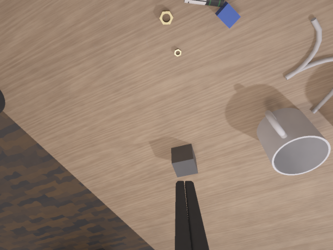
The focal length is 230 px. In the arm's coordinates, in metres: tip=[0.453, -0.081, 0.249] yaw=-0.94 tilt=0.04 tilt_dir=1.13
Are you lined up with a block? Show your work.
Block: pixel (227, 15)
Where the gripper would land: (173, 51)
Gap right in the image ≈ 0.070 m
Gap up in the image ≈ 0.053 m
Image right, in the arm's axes = (cos(yaw), sin(yaw)) = (cos(-0.94), sin(-0.94)) = (0.590, -0.808)
Image up, in the arm's axes = (-sin(yaw), cos(yaw)) = (0.808, 0.590)
Move = gap right × image right + gap up × image up = 0.070 × (0.590, -0.808) + 0.053 × (0.808, 0.590) = (0.084, -0.025) m
Goal = tip + move = (0.453, -0.081) + (0.084, -0.025) = (0.537, -0.106) m
Distance to move = √(0.084² + (-0.025)²) = 0.088 m
Lined up (within 0.02 m)? 0.088 ≥ 0.02, so no
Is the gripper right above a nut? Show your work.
Nut: pixel (177, 54)
Where the gripper would land: (173, 51)
Gap right in the image ≈ 0.008 m
Gap up in the image ≈ -0.003 m
Image right, in the arm's axes = (cos(yaw), sin(yaw)) = (cos(-0.94), sin(-0.94)) = (0.590, -0.808)
Image up, in the arm's axes = (-sin(yaw), cos(yaw)) = (0.808, 0.590)
Move = gap right × image right + gap up × image up = 0.008 × (0.590, -0.808) + (-0.003) × (0.808, 0.590) = (0.002, -0.008) m
Goal = tip + move = (0.453, -0.081) + (0.002, -0.008) = (0.455, -0.089) m
Distance to move = √(0.002² + (-0.008)²) = 0.008 m
Lined up (within 0.02 m)? 0.008 < 0.02, so yes
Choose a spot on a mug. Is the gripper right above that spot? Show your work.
Mug: pixel (295, 151)
Where the gripper would land: (173, 51)
Gap right in the image ≈ 0.234 m
Gap up in the image ≈ -0.175 m
Image right, in the arm's axes = (cos(yaw), sin(yaw)) = (cos(-0.94), sin(-0.94)) = (0.590, -0.808)
Image up, in the arm's axes = (-sin(yaw), cos(yaw)) = (0.808, 0.590)
Move = gap right × image right + gap up × image up = 0.234 × (0.590, -0.808) + (-0.175) × (0.808, 0.590) = (-0.003, -0.292) m
Goal = tip + move = (0.453, -0.081) + (-0.003, -0.292) = (0.450, -0.373) m
Distance to move = √((-0.003)² + (-0.292)²) = 0.292 m
Lined up (within 0.02 m)? 0.292 ≥ 0.02, so no
